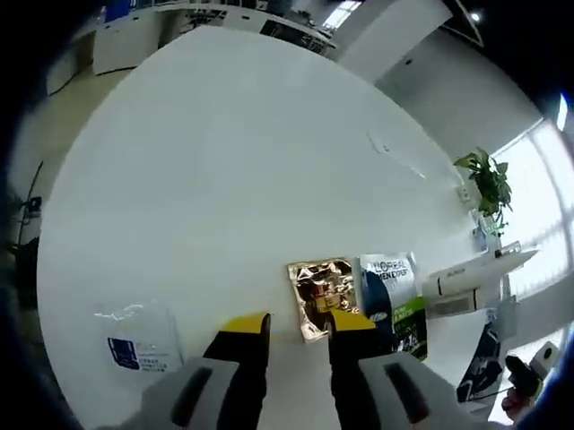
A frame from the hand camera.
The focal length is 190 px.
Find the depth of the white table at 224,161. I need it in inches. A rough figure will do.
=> 6 inches
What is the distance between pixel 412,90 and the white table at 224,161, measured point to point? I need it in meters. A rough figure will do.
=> 3.30 meters
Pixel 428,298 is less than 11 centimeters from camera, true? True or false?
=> false
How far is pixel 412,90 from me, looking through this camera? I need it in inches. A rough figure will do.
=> 76 inches
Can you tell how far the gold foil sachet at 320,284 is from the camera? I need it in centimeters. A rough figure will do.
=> 15 centimeters
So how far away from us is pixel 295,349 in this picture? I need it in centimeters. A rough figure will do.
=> 12 centimeters
